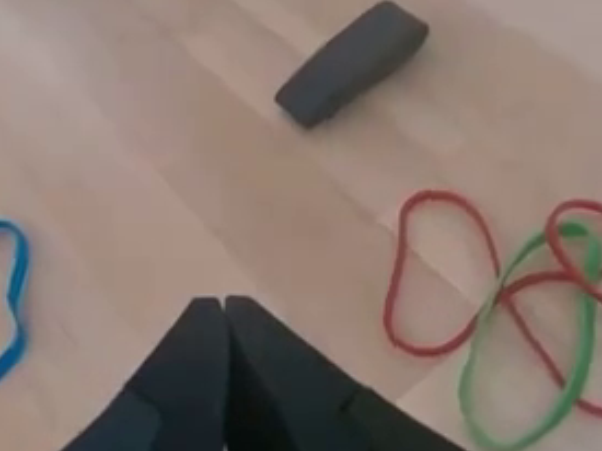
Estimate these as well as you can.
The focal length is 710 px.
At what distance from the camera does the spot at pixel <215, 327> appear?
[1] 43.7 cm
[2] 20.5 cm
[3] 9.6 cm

[3] 9.6 cm

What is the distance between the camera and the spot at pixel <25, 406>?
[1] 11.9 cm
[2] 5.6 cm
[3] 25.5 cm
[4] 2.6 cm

[3] 25.5 cm

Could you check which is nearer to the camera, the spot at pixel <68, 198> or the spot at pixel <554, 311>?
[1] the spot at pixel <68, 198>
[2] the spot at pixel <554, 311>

[2] the spot at pixel <554, 311>

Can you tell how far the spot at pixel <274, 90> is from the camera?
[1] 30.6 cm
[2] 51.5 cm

[1] 30.6 cm

